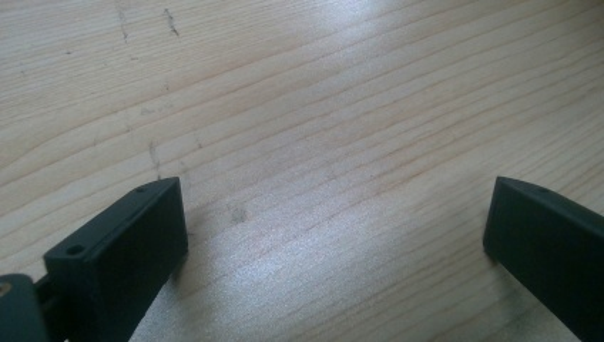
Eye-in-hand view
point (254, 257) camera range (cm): 9.6
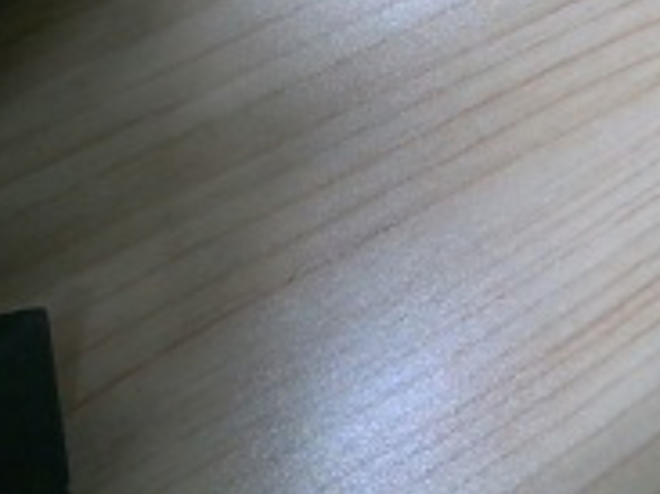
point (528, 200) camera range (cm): 11.6
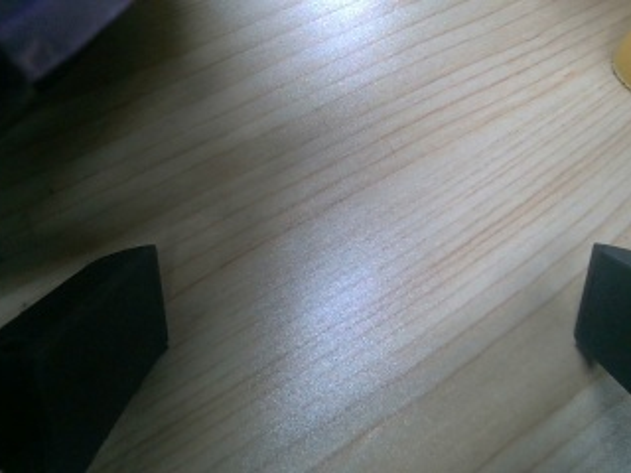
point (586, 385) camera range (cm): 9.3
